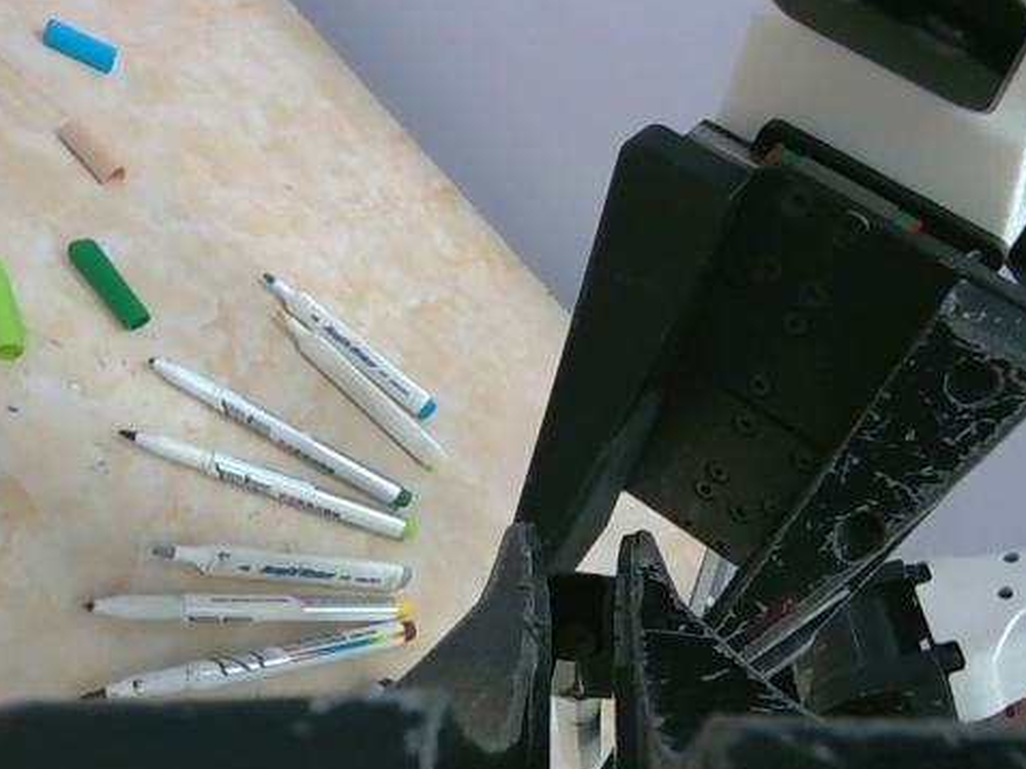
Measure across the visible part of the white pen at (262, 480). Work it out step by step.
Actual span ≈ 13.4 cm
Endpoints: (118, 432), (415, 532)
Span in pixels = √((415 − 118)² + (532 − 432)²) = 313 px
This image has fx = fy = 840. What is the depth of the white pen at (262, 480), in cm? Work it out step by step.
Depth = focal length × actual span ÷ span in pixels = 840 × 13.4 ÷ 313 = 36.0 cm
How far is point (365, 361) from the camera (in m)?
0.442
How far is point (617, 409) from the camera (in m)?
0.158
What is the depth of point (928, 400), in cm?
13.7
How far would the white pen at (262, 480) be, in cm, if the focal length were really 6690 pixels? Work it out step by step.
Depth = focal length × actual span ÷ span in pixels = 6690 × 13.4 ÷ 313 = 286.4 cm
